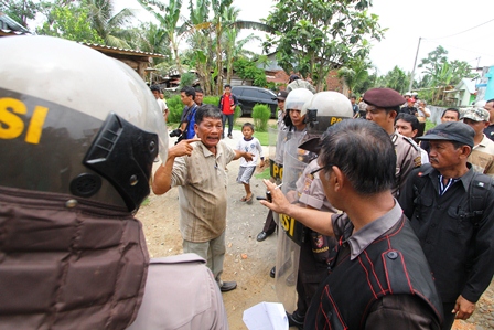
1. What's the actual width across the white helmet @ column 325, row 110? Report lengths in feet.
about 0.7 ft
